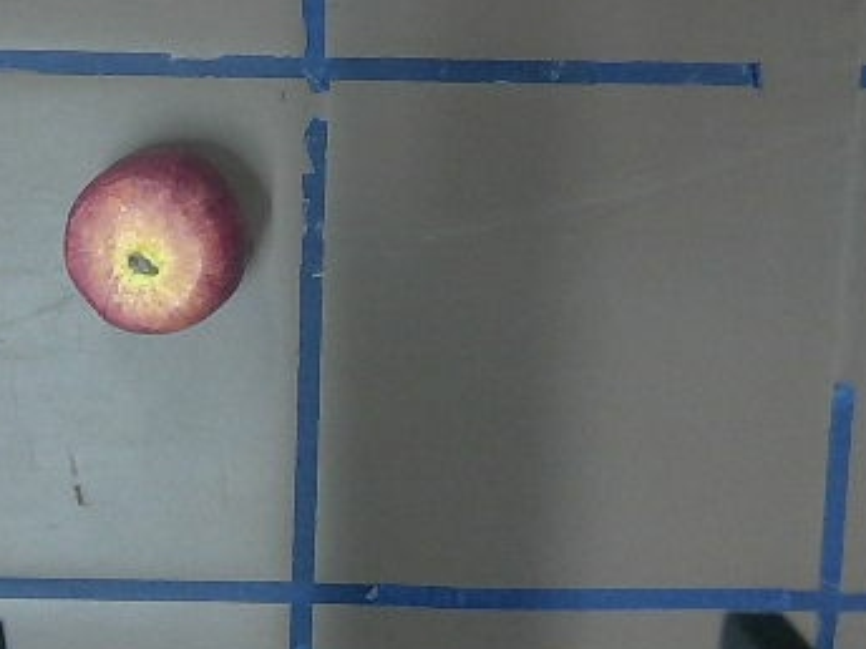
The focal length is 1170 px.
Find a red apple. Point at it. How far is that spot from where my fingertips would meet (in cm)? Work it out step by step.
Where the fingertips would meet: at (356, 642), depth ≈ 16.0 cm
Red apple: at (154, 237), depth ≈ 45.2 cm
Forward = object depth − fingertip depth = 45.2 − 16.0 = 29.2 cm
Right of the fingertips ≈ -5.5 cm
Down from the fingertips ≈ -5.2 cm
Distance = √(forward² + right² + down²) = √(29.2² + (-5.5)² + (-5.2)²) = 30.2 cm
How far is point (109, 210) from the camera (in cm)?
45.2
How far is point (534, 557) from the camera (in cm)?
52.9
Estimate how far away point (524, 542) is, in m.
0.528
